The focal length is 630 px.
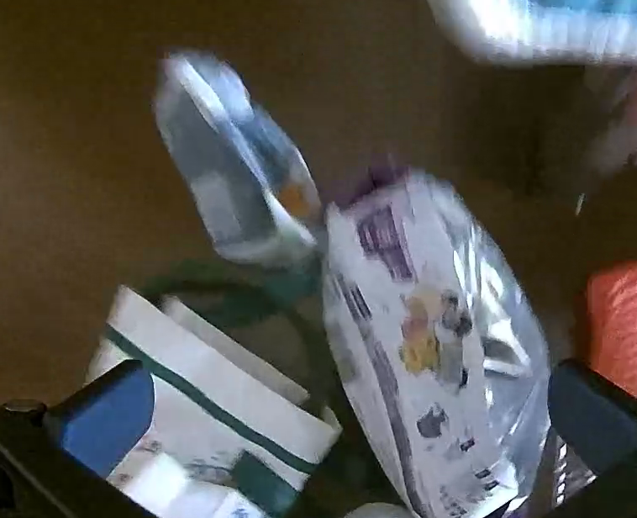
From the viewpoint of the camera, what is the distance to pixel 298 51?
0.353 m

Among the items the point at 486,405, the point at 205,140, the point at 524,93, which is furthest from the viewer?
the point at 524,93

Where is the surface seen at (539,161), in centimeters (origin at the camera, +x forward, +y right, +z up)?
(32.7, 12.0, 5.3)

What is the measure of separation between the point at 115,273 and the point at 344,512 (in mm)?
174

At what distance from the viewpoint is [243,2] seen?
36.0 centimetres

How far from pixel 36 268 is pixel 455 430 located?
0.238 m

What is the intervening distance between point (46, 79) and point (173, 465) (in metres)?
0.240

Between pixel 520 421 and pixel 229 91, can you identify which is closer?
pixel 520 421

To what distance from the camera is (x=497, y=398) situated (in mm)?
255

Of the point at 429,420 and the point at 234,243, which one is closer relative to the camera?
the point at 429,420

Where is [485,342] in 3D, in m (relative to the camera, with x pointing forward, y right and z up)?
(0.257, 0.069, -0.036)

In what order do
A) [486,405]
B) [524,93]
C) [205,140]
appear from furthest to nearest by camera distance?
[524,93] → [205,140] → [486,405]

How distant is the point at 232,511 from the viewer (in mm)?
263

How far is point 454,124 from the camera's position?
0.344 m

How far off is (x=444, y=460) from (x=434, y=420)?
0.059 feet

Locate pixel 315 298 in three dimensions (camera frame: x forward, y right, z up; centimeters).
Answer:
(32.2, -0.2, -2.0)

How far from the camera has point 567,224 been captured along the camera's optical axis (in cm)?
33.2

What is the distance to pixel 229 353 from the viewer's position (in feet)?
1.042

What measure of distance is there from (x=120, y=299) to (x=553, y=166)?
0.770 feet

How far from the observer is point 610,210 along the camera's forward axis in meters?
0.332

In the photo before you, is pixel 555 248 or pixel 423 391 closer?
pixel 423 391

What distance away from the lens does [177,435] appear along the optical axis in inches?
11.99

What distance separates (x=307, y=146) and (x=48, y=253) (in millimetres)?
158
